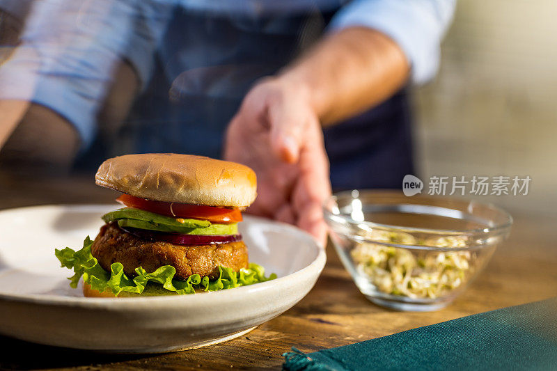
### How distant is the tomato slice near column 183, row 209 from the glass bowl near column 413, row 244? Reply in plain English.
158 mm

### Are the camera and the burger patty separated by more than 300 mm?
yep

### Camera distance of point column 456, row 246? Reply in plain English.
The camera is 498 mm from point column 456, row 246.

